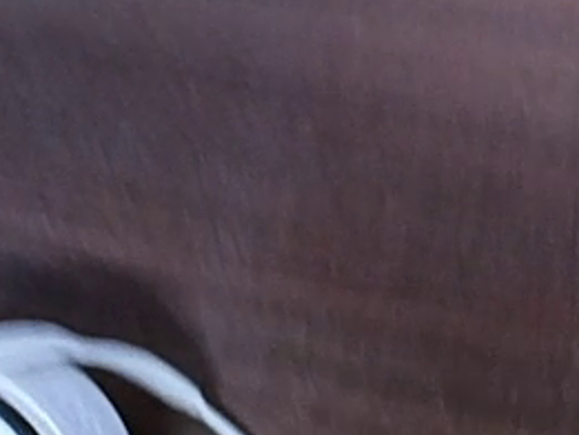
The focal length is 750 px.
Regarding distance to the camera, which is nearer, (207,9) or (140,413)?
(140,413)

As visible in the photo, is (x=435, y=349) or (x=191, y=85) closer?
(x=435, y=349)

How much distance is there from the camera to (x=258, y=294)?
184 millimetres

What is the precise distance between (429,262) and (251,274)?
0.04 metres

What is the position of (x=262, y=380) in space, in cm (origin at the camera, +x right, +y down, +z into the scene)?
(-0.6, 3.9, 18.0)

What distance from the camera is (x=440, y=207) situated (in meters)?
0.18

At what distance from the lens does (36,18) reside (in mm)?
206

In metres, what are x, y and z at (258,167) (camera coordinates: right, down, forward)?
(-0.008, -0.013, 0.191)

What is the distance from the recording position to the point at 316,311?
18.2cm

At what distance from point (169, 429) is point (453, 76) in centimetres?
11.5

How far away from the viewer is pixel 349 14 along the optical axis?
197 millimetres

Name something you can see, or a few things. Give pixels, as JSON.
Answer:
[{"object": "lace", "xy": [43, 351]}]

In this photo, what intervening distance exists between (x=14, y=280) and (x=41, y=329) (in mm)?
15

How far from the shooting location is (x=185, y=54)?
0.652ft

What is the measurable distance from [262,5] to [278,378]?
99 millimetres

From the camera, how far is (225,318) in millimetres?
183

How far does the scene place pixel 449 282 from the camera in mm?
180

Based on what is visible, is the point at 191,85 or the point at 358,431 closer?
the point at 358,431
